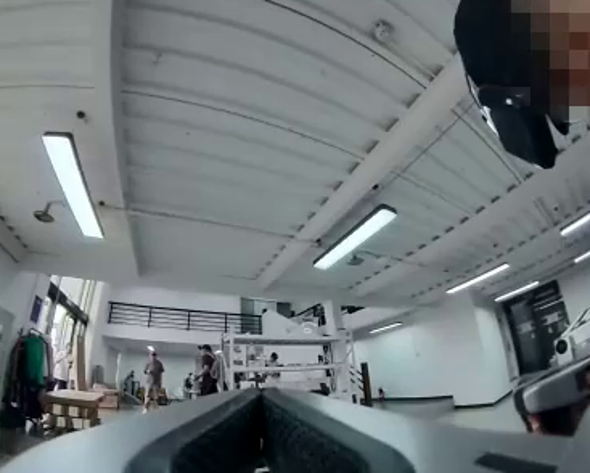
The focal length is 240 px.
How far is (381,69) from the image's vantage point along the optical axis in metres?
1.458

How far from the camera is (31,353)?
2.183 metres

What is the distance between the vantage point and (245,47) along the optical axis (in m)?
1.342

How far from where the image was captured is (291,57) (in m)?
1.403
